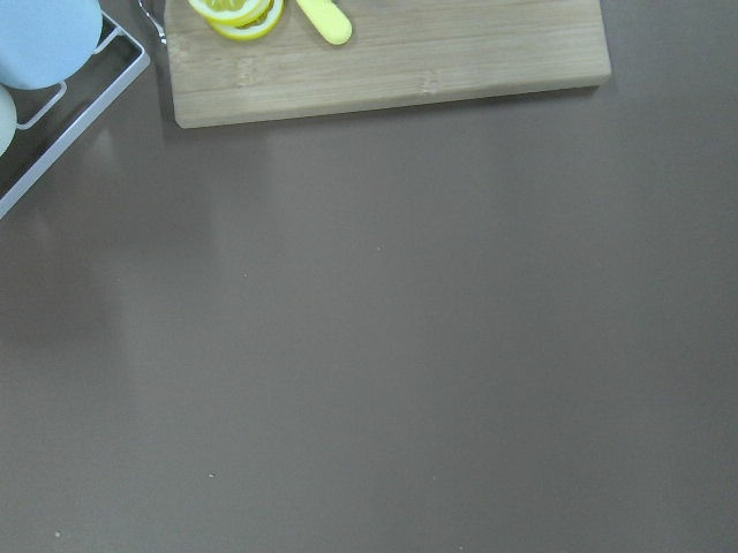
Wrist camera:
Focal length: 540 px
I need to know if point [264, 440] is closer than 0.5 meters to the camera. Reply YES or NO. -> YES
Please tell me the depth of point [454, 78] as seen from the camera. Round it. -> approx. 0.40 meters
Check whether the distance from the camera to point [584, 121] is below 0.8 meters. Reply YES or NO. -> YES
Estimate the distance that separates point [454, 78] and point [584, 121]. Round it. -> approx. 0.11 meters
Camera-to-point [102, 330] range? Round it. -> approx. 0.38 meters
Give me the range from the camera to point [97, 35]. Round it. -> approx. 0.31 meters
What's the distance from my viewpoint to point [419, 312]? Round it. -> approx. 0.40 meters
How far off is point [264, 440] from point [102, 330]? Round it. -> approx. 0.14 meters
